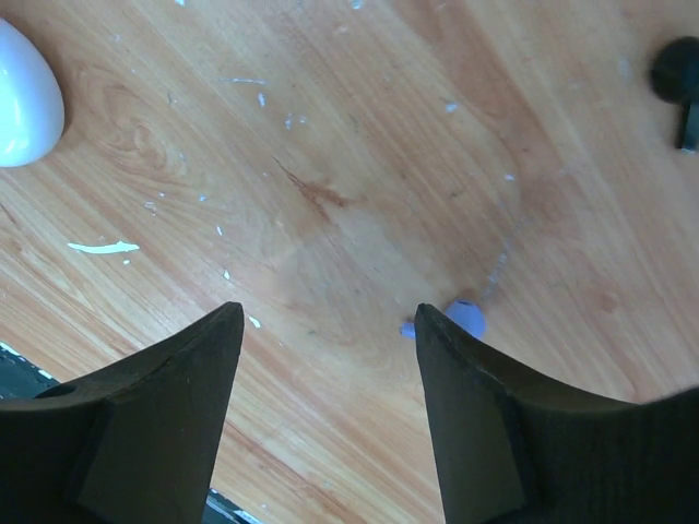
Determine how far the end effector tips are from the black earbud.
12.1 centimetres.
